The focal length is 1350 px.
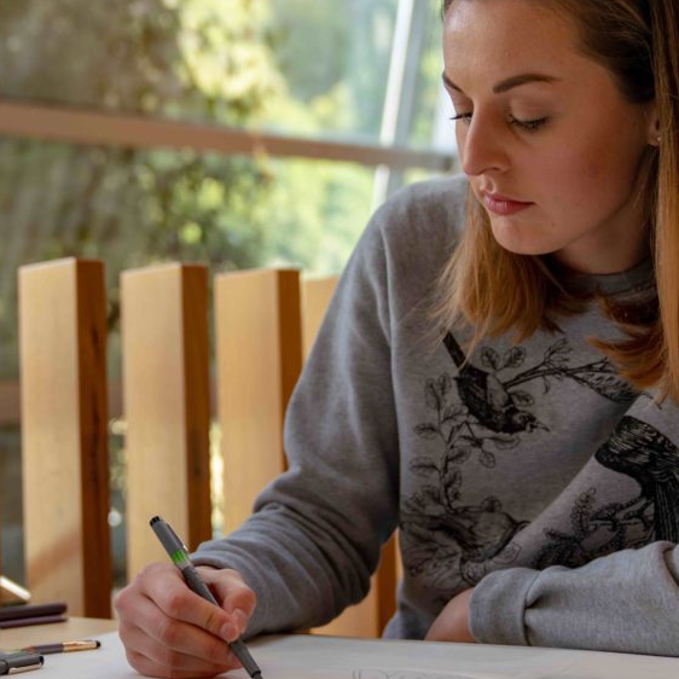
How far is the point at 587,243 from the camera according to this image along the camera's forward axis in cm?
141

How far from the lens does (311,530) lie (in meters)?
1.41

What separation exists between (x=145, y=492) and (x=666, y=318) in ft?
2.66

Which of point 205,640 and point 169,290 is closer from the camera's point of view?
point 205,640

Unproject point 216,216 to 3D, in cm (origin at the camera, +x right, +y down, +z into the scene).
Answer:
(-32, -32, 349)

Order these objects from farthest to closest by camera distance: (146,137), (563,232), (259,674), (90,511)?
(146,137)
(90,511)
(563,232)
(259,674)

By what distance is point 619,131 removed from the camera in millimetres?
1289

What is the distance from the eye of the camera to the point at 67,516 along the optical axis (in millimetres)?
1724

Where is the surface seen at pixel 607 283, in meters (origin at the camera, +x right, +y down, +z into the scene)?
(0.28, -0.06, 1.41)

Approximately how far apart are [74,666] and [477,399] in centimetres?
54

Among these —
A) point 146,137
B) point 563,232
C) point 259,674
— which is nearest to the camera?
point 259,674

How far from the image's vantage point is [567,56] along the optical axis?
125 cm

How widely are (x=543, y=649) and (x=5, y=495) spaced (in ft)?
7.46

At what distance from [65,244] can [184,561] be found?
2.21 metres

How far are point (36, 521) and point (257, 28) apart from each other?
2.00m

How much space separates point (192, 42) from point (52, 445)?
5.94 ft

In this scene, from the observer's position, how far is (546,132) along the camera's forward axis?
126 cm

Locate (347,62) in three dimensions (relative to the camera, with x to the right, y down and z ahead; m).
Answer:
(0.02, -0.77, 3.73)

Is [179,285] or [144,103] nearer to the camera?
[179,285]

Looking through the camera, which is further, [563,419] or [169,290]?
[169,290]

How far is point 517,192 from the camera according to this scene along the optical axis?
4.21 ft

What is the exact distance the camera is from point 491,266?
141 centimetres

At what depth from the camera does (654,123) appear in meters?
1.31
